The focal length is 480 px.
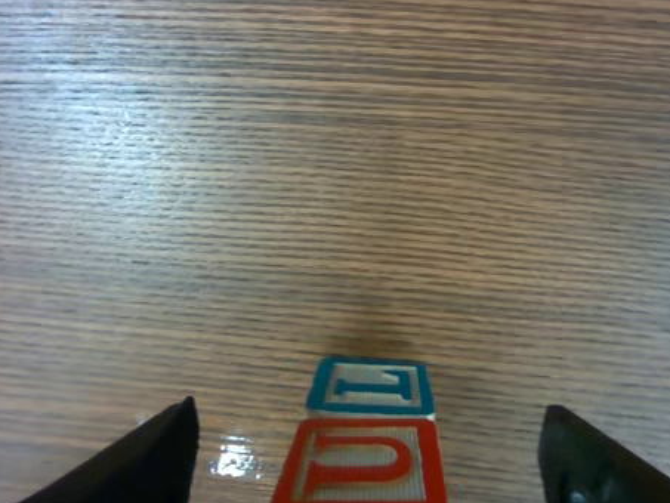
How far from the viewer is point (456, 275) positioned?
0.131m

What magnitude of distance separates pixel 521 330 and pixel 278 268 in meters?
0.070

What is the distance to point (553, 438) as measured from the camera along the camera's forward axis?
3.36 inches

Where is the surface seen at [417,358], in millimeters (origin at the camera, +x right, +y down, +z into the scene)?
(24, 31, 136)

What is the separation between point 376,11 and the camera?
12.4 cm

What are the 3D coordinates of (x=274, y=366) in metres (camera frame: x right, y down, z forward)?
(-0.017, 0.033, 0.141)

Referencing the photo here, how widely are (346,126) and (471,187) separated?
0.122 ft

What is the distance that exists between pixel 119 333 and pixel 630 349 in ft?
0.484

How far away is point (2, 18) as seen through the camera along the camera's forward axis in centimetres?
13.6

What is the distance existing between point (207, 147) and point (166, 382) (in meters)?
0.070

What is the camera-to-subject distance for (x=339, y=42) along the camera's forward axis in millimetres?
126

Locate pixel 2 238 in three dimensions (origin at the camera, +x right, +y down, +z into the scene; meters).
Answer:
(-0.096, -0.004, 0.145)

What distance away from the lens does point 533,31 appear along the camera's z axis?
120 millimetres

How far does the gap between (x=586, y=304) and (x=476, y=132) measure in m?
0.056

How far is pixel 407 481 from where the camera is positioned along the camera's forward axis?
84mm

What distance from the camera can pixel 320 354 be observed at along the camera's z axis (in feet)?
0.455

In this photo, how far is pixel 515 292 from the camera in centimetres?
13.0

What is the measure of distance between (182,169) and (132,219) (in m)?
0.021

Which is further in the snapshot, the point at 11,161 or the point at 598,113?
the point at 11,161
